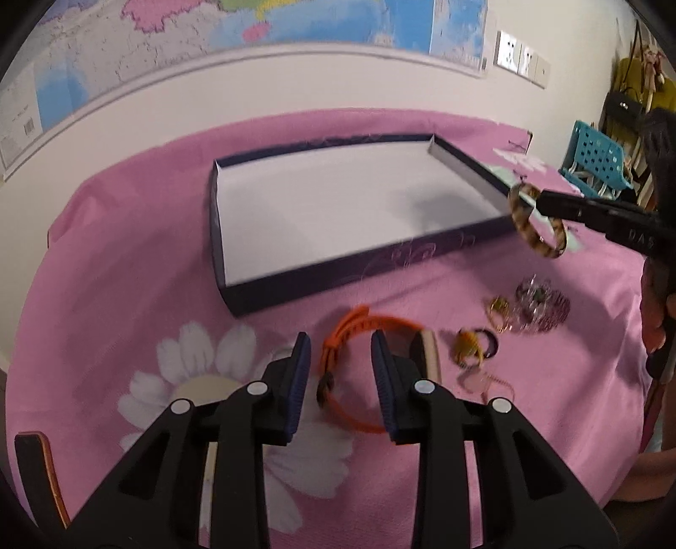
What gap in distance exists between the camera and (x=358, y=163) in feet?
0.962

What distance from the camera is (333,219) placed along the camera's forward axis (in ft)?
0.737

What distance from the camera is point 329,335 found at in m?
0.155

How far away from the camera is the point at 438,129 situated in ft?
1.305

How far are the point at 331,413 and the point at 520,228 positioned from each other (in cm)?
16.0

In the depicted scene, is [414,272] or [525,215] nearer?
[525,215]

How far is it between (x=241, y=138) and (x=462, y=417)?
0.371m

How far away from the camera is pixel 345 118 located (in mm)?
341

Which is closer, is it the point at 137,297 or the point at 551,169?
the point at 137,297

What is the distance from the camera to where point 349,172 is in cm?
27.9

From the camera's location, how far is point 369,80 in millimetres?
320

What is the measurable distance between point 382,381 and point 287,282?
0.087 m

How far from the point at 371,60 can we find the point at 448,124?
194 mm

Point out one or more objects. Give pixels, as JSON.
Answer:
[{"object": "turquoise perforated chair", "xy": [600, 161]}]

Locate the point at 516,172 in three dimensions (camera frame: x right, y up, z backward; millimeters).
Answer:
(292, 166, -335)

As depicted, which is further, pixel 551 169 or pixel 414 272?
pixel 551 169

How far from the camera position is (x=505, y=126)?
448mm

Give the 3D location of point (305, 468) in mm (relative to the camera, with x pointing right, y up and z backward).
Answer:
(-17, -98, -102)
